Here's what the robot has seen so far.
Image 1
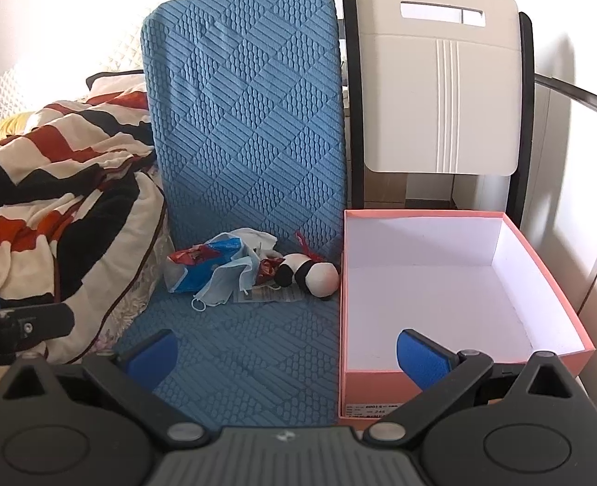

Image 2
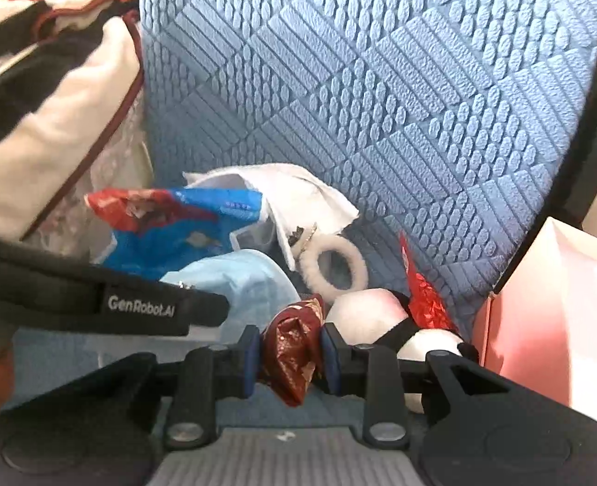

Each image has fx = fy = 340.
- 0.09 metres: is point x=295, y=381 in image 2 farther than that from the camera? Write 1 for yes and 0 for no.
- 1
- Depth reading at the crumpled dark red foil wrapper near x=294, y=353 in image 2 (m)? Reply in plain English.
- The crumpled dark red foil wrapper near x=294, y=353 in image 2 sits 0.116 metres from the camera.
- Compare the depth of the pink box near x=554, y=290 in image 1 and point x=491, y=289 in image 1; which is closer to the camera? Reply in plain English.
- Of the pink box near x=554, y=290 in image 1 and point x=491, y=289 in image 1, the lower depth value goes to the pink box near x=554, y=290 in image 1.
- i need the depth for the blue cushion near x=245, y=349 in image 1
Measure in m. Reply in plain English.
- The camera is separated from the blue cushion near x=245, y=349 in image 1 by 0.484 metres.
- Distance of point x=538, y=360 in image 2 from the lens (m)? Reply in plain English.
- The range from the camera to point x=538, y=360 in image 2 is 0.135 metres.
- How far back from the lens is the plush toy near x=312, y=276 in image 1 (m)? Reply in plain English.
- The depth of the plush toy near x=312, y=276 in image 1 is 0.543 metres.
